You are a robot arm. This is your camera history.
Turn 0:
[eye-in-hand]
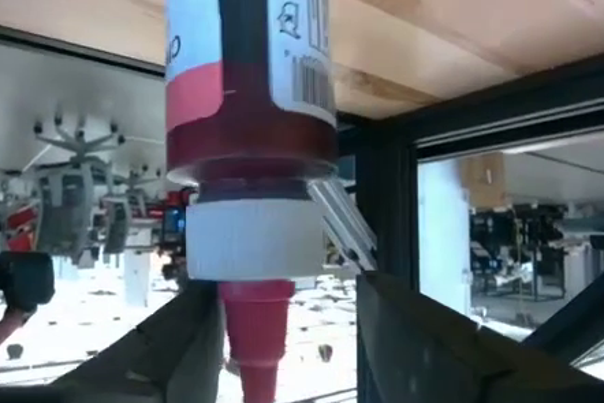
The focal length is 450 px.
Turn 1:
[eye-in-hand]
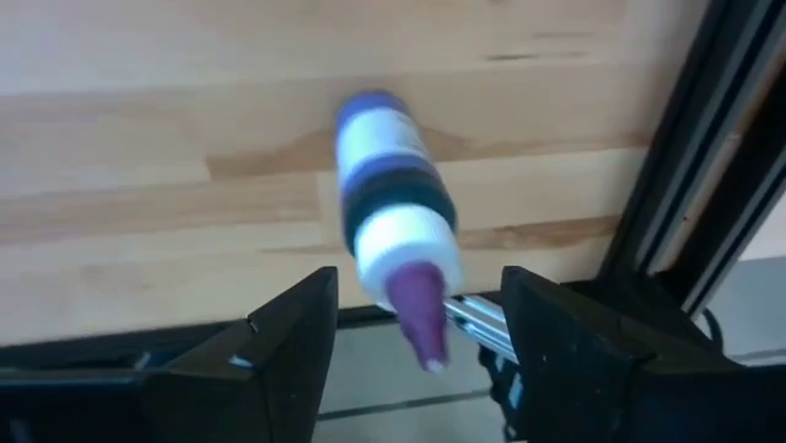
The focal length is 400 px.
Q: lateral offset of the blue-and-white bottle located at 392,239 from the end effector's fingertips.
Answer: Left 1.0cm
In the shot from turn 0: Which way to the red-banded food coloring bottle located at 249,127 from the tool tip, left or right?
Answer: Left
